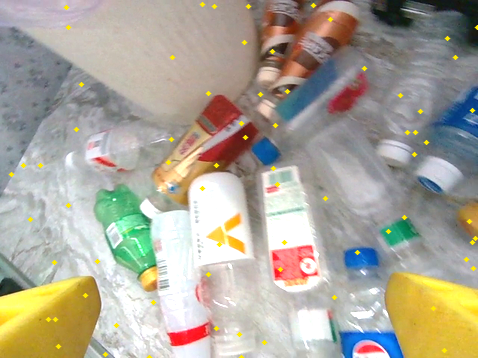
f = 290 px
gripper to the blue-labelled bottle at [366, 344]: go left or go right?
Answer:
right
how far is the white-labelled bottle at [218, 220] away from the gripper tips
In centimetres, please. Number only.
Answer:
21.4
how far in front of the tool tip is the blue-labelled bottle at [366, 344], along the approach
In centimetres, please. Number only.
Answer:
7.8
